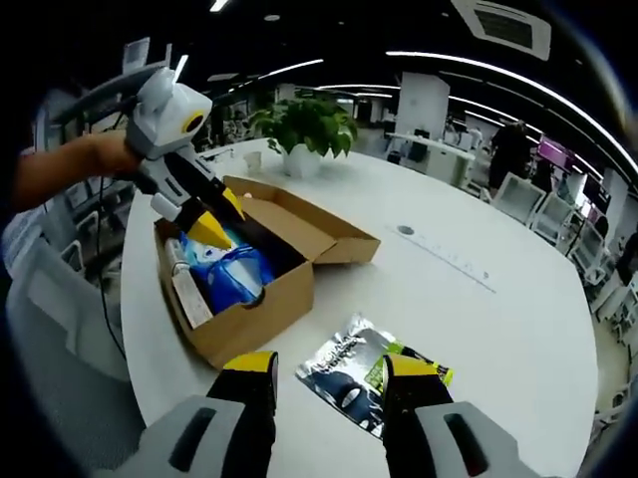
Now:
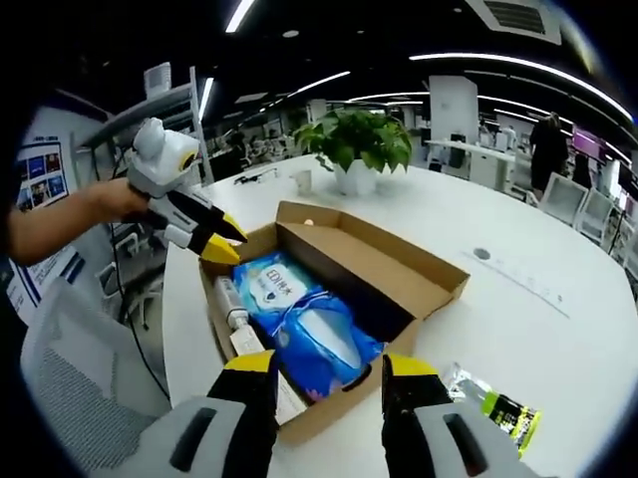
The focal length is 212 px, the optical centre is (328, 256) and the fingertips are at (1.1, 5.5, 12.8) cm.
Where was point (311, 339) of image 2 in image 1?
[230, 277]
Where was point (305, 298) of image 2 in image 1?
[233, 252]
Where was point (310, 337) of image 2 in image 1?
[230, 275]
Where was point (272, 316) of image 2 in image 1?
[206, 265]
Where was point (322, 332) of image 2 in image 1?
[241, 274]
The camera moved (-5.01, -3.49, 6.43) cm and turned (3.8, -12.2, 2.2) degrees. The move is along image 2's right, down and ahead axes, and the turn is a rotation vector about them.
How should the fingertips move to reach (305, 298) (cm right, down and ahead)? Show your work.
In image 1: (233, 252)
Lens distortion: small
Corrected for the turn = (233, 252) rotated by (-3.8, 12.2, -2.2) degrees = (283, 268)
Disparity in y = 268 - 298 = -30 px
Pixels from centre = 268 - 256 = 12 px
Depth = (focal length * move down - pixels from centre * move ahead) / disparity = (212 * (-3.49) - 12 * 6.43) / (-30) = (-739.88 - 77.16) / (-30) = -817.04 / (-30) = 27.2 cm
Right of the camera: about -3.0 cm
Down from the camera: about 5.6 cm
Offset = (right, down, depth) - fingertips = (-3.0, 5.6, 27.2) - (1.1, 5.5, 12.8) = (-4.1, 0.1, 14.4) cm
Between the fingers? no
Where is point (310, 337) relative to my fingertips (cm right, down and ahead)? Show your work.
In image 1: (230, 275)
Lens distortion: small
Corrected for the turn = (230, 275) rotated by (-3.8, 12.2, -2.2) degrees = (281, 290)
Disparity in y = 290 - 337 = -47 px
Pixels from centre = 290 - 256 = 34 px
Depth = (focal length * move down - pixels from centre * move ahead) / disparity = (212 * (-3.49) - 34 * 6.43) / (-47) = (-739.88 - 218.62) / (-47) = -958.5 / (-47) = 20.4 cm
Right of the camera: about -1.8 cm
Down from the camera: about 8.3 cm
Offset = (right, down, depth) - fingertips = (-1.8, 8.3, 20.4) - (1.1, 5.5, 12.8) = (-2.9, 2.8, 7.6) cm
Between the fingers? no
